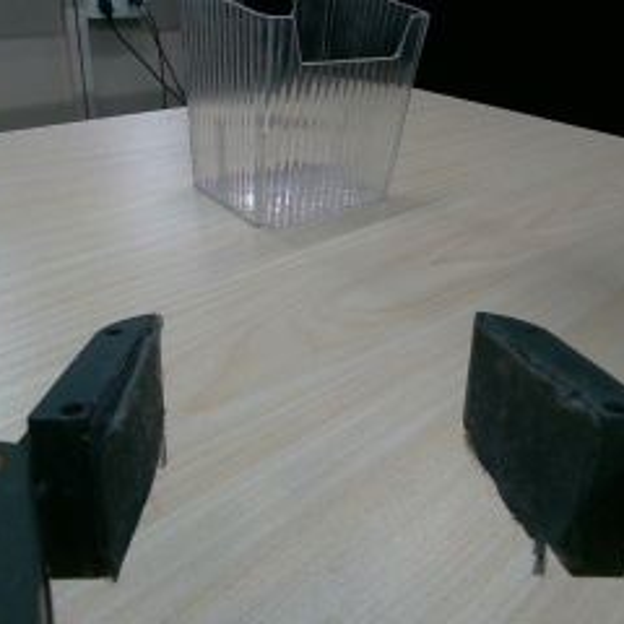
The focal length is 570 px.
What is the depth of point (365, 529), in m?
0.153
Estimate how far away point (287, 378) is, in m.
0.203
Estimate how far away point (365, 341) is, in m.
0.226
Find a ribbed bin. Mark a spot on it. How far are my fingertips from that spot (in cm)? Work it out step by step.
Where the fingertips would meet: pixel (318, 349), depth ≈ 11.4 cm
Ribbed bin: pixel (300, 76), depth ≈ 27.0 cm
Ahead = object depth − fingertip depth = 27.0 − 11.4 = 15.6 cm
Right of the fingertips ≈ 0.5 cm
Down from the fingertips ≈ -12.0 cm
Distance = √(ahead² + right² + down²) = √(15.6² + 0.5² + (-12.0)²) = 19.7 cm
